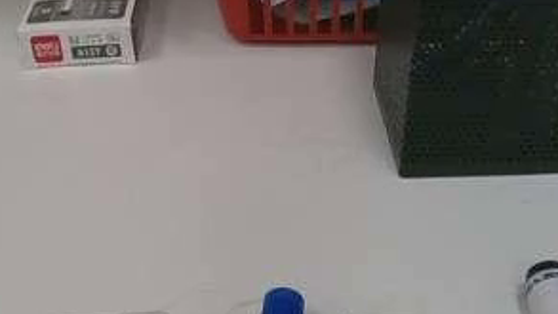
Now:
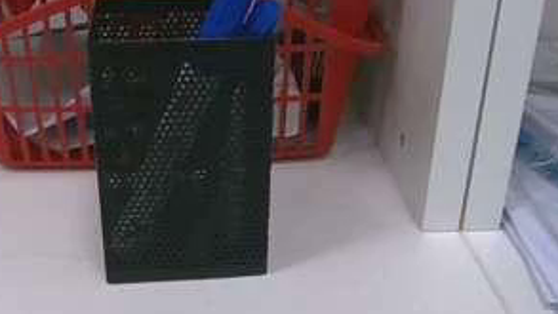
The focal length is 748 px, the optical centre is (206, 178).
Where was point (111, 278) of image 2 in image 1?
[404, 172]
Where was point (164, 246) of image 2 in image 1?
[471, 136]
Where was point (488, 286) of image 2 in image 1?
out of view
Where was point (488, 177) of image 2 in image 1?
out of view
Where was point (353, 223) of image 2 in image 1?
out of view
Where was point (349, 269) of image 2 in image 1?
out of view
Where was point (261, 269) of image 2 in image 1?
out of view
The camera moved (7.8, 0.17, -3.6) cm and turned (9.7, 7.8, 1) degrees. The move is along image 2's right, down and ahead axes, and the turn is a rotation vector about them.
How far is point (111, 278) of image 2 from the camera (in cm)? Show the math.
Match in image 1: (404, 172)
Lens distortion: small
With the camera's turn undone = (404, 172) rotated by (-9.7, -7.8, -1) degrees = (301, 296)
Parallax in x = 301 - 111 = 190 px
Pixels from centre = 301 - 206 = 95 px
Depth = (focal length * move right - pixels from centre * move ahead) / parallax = (748 * 7.8 - 95 * (-3.6)) / 190 = (5834.4 - (-342)) / 190 = 6176.4 / 190 = 32.5 cm
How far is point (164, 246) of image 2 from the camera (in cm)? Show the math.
Match in image 1: (471, 136)
Lens distortion: small
With the camera's turn undone = (471, 136) rotated by (-9.7, -7.8, -1) degrees = (362, 259)
Parallax in x = 362 - 164 = 198 px
Pixels from centre = 362 - 206 = 156 px
Depth = (focal length * move right - pixels from centre * move ahead) / parallax = (748 * 7.8 - 156 * (-3.6)) / 198 = (5834.4 - (-561.6)) / 198 = 6396 / 198 = 32.3 cm
